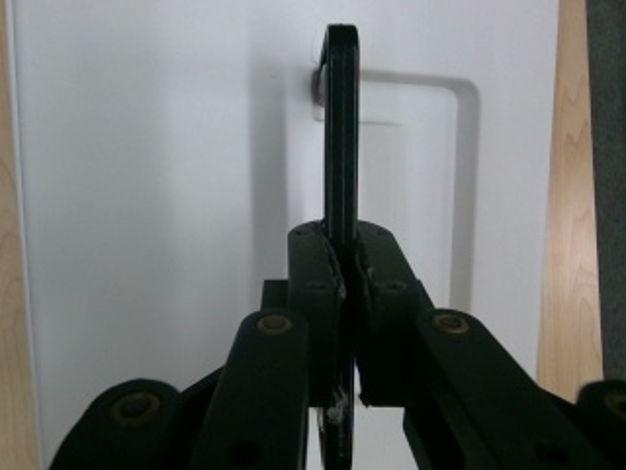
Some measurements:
* **farther from lens, the surface at (550, 380) or the surface at (147, 271):** surface at (550, 380)
* **less depth (the surface at (470, 326) vs the surface at (609, 326)):** surface at (470, 326)
* **the surface at (272, 298) range from camera (centimetres):** 8.8
* **the surface at (147, 271) / the surface at (550, 380) distance (centimetres):** 37.9
* **the surface at (431, 316) camera range (centimetres):** 7.4
